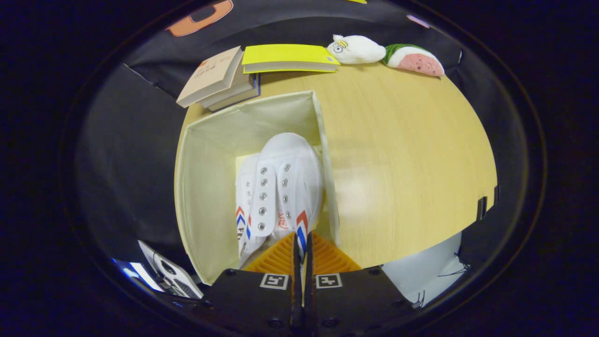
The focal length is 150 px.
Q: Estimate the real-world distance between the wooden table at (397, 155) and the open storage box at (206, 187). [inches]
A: 14.0
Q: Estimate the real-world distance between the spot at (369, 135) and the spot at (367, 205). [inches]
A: 6.4
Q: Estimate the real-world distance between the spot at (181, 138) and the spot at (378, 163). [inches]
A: 21.3
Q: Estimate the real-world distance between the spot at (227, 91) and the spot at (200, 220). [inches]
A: 12.4
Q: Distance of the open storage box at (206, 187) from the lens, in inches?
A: 7.8
